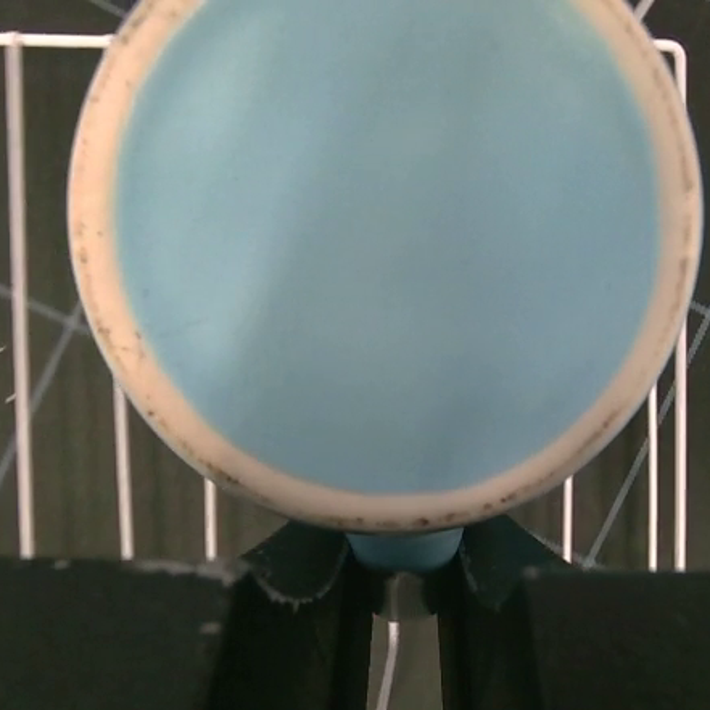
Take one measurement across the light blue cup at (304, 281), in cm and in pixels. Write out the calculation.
Actual size ≈ 6.2 cm
Endpoints: (78, 281), (693, 281)
Size in pixels = 693 - 78 = 615 px
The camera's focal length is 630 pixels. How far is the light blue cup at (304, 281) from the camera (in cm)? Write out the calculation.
Depth = focal length × actual size / size in pixels = 630 × 6.2 / 615 = 6.4 cm
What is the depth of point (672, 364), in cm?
24.3
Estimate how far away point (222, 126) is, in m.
0.061
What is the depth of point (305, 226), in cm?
6.1
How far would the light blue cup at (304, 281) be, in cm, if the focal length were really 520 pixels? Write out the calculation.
Depth = focal length × actual size / size in pixels = 520 × 6.2 / 615 = 5.2 cm
